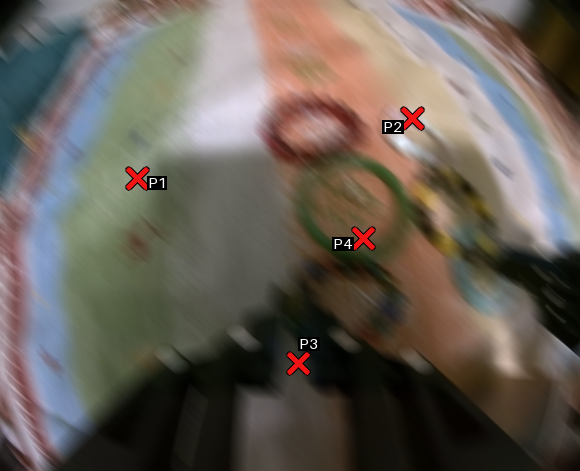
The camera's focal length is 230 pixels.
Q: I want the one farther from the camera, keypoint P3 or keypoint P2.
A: keypoint P2
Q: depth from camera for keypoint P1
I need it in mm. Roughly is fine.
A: 141
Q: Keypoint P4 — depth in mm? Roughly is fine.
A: 138
